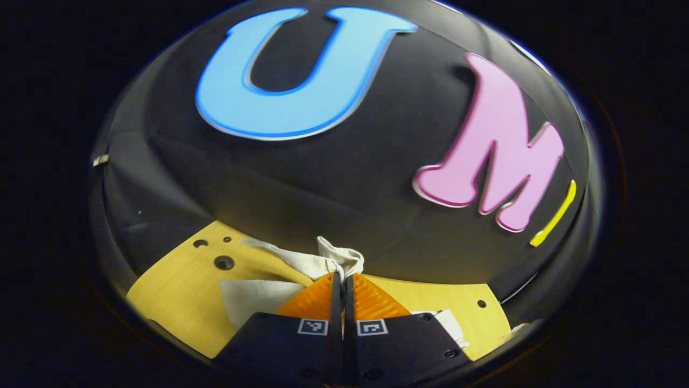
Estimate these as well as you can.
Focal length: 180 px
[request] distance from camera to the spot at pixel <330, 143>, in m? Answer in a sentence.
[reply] From where the picture was taken, the spot at pixel <330, 143> is about 0.220 metres away.
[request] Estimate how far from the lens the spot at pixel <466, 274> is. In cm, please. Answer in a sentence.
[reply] The spot at pixel <466, 274> has a depth from the camera of 40.1 centimetres.
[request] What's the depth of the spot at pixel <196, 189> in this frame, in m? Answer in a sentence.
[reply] The spot at pixel <196, 189> is at a depth of 0.344 metres.
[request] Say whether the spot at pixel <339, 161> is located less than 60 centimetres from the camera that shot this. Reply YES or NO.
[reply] YES.
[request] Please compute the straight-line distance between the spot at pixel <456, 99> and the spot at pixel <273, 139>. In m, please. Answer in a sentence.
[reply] The direct distance between the spot at pixel <456, 99> and the spot at pixel <273, 139> works out to 0.265 metres.
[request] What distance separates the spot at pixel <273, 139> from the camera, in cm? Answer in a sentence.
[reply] The range from the camera to the spot at pixel <273, 139> is 22.1 centimetres.
